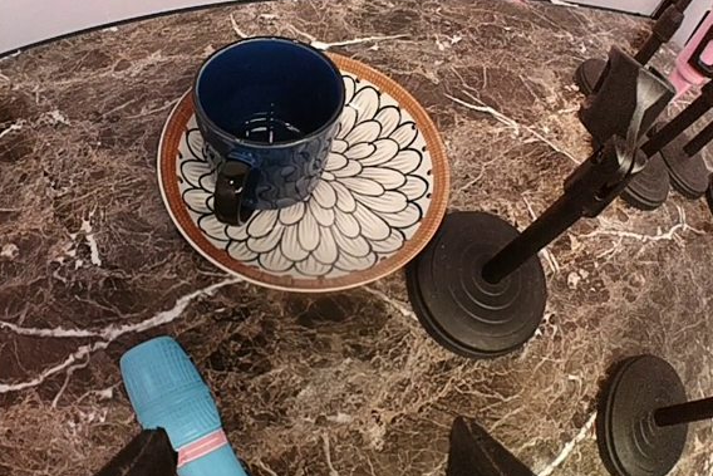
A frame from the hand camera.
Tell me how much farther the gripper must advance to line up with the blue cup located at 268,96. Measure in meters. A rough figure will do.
0.24 m along the approach axis.

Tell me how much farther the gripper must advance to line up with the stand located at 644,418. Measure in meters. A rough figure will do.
0.09 m along the approach axis.

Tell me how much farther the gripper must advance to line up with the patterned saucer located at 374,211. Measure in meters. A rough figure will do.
0.22 m along the approach axis.

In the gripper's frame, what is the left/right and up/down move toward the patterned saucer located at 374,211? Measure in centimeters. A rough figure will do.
Shift 5 cm to the right and 3 cm down.

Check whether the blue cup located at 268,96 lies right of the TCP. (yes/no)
No

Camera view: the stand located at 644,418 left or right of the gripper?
Right.

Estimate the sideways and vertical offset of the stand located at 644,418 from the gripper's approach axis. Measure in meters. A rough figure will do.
Aligning the claw with the stand located at 644,418 in the tool frame takes 0.27 m to the right and 0.15 m down.

